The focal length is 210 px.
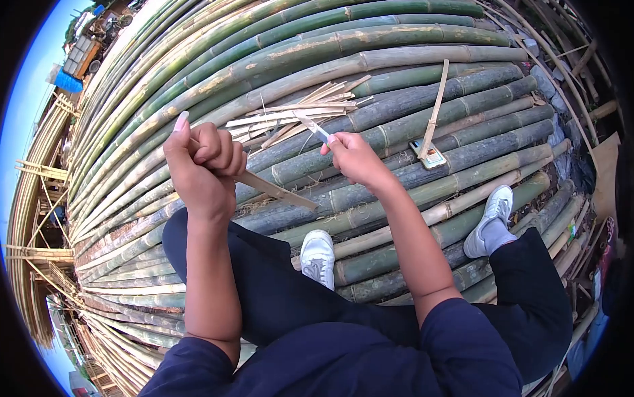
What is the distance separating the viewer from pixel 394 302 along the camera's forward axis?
0.544 metres

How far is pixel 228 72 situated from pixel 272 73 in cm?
19.5

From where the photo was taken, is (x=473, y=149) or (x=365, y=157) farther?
(x=473, y=149)

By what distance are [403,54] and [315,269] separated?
2.722 ft

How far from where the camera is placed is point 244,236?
0.388m

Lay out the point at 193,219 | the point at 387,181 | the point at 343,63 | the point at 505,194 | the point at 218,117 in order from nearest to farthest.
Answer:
the point at 193,219 < the point at 387,181 < the point at 505,194 < the point at 343,63 < the point at 218,117

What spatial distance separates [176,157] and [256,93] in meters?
0.751

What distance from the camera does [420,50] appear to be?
1.945 feet

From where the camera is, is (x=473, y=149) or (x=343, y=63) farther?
(x=343, y=63)

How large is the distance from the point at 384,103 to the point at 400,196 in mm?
460

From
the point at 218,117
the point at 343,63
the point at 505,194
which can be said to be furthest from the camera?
the point at 218,117

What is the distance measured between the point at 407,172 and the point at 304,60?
0.593 m

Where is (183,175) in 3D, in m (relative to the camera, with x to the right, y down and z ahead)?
(-0.109, -0.018, 0.144)

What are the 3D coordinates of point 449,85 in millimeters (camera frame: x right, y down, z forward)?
(484, -406, 557)

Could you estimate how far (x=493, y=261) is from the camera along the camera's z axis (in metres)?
0.368

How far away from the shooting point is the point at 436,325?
0.735 ft

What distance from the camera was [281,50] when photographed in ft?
2.121

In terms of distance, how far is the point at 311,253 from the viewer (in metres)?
0.614

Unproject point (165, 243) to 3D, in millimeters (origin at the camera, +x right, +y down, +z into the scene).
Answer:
(-284, 86, 306)

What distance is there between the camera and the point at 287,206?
673 millimetres

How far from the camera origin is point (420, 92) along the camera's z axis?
584mm

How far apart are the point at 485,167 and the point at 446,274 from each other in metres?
0.457
